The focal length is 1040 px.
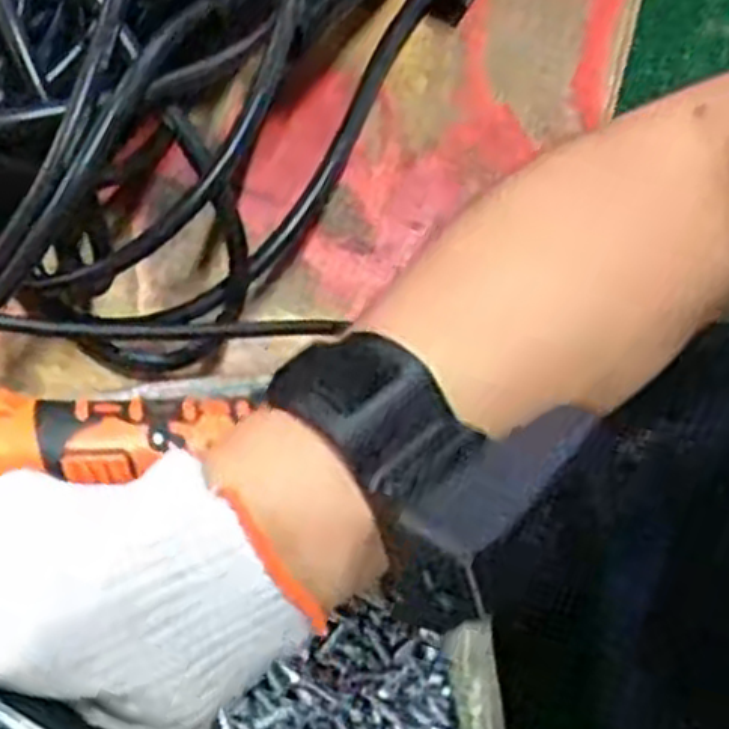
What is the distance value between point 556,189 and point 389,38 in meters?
0.240

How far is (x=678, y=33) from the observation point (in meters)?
0.676

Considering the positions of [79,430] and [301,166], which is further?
[301,166]

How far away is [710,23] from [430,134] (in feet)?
0.847

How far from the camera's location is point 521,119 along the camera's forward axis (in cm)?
51.9

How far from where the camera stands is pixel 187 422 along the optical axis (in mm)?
366

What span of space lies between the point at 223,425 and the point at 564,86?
0.268 metres

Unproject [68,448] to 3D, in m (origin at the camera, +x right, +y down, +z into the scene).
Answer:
(-0.104, 0.029, 0.355)

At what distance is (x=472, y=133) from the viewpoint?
1.674 ft

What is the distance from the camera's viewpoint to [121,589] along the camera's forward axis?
0.804 ft

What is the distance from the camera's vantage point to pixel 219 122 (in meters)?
0.501

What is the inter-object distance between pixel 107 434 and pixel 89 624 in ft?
0.414

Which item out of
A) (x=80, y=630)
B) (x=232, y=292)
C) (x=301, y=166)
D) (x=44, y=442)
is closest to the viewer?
(x=80, y=630)

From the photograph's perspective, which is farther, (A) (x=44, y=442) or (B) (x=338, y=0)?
(B) (x=338, y=0)

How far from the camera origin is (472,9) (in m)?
0.531

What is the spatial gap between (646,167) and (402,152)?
0.669 ft

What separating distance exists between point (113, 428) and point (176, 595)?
12.3cm

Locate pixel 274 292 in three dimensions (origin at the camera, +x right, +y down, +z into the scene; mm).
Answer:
(-43, -34, 486)

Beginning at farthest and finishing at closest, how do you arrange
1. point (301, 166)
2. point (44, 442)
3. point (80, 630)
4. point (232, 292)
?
point (301, 166) → point (232, 292) → point (44, 442) → point (80, 630)

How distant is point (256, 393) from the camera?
40.6 centimetres

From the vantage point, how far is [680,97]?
1.085ft

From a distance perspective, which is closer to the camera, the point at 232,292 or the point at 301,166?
the point at 232,292

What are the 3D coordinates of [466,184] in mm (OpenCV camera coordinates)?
(47, -87, 508)
